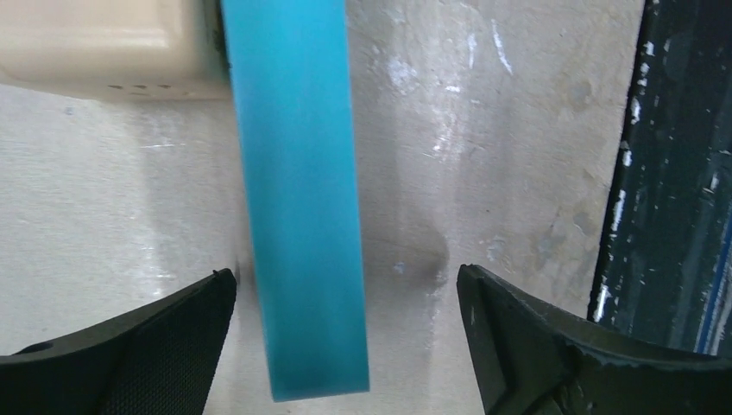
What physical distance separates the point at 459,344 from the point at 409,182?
0.265ft

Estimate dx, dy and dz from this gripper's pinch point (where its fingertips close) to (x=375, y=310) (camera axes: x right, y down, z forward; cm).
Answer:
(1.0, 2.0, 1.7)

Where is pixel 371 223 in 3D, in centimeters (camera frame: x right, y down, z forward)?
(0.0, 0.5, 15.7)

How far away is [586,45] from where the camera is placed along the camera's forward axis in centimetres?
15.6

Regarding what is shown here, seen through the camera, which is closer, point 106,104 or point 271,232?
point 271,232

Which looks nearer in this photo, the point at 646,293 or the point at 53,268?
the point at 53,268

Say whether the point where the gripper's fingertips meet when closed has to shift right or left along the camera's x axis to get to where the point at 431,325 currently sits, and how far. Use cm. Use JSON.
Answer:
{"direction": "right", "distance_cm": 3.5}

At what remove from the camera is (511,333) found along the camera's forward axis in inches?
3.81

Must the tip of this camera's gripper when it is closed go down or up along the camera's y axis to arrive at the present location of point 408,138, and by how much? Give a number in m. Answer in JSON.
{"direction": "up", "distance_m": 0.054}

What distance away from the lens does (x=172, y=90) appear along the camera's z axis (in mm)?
110

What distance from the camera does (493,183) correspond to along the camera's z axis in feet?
0.531

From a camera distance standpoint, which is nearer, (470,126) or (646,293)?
(470,126)

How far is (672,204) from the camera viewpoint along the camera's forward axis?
17.3cm

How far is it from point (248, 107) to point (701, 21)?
7.61 inches

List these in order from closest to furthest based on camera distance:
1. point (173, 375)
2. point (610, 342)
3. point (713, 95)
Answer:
point (610, 342)
point (173, 375)
point (713, 95)

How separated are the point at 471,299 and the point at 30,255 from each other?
166mm

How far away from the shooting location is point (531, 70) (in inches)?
6.10

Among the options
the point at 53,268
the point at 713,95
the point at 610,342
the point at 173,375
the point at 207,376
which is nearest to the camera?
the point at 610,342

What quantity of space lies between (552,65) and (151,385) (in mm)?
178

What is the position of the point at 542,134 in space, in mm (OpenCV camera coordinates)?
(74, -33, 161)

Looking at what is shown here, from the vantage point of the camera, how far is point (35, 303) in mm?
143

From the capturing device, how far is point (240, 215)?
0.487 feet

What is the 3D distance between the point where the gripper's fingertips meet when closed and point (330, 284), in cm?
4.1

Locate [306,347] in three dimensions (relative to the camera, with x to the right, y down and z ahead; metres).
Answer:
(-0.020, 0.041, 0.110)

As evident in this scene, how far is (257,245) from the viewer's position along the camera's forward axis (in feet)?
0.337

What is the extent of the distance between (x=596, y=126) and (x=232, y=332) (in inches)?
7.20

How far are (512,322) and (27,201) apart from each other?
0.173 metres
